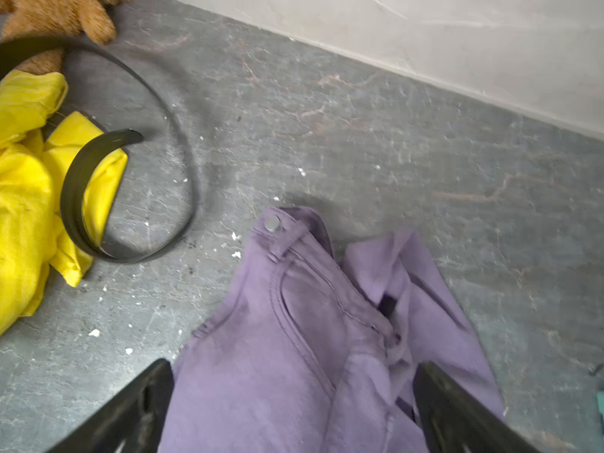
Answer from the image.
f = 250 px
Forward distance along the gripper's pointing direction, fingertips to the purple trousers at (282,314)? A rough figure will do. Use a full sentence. The fingertips would draw even with the purple trousers at (282,314) after a forward move of 126 mm.
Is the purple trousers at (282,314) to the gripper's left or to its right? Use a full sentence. In this image, the purple trousers at (282,314) sit on the gripper's left.
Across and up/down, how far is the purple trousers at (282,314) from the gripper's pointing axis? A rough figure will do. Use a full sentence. To line the gripper up with the purple trousers at (282,314) in its own frame, it should move 17 mm left and 96 mm down.
